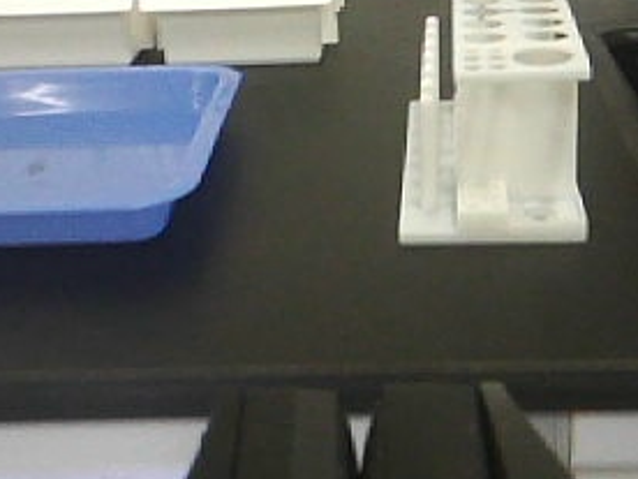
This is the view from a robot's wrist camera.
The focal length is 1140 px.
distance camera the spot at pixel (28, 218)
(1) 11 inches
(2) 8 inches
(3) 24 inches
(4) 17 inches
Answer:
(3) 24 inches
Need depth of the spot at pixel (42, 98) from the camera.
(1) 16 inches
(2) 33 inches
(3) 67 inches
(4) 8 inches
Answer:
(2) 33 inches
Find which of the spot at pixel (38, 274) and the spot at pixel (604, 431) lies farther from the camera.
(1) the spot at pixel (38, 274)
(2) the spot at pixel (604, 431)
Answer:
(1) the spot at pixel (38, 274)
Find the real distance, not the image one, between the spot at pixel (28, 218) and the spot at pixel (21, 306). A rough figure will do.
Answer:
2 inches.
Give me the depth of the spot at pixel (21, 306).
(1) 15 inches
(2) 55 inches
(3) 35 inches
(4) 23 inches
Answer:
(4) 23 inches
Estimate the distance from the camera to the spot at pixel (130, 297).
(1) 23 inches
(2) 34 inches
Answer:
(1) 23 inches
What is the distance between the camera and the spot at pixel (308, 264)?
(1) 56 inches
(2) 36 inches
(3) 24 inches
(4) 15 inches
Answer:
(3) 24 inches
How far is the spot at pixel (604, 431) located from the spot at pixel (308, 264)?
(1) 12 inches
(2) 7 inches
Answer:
(2) 7 inches
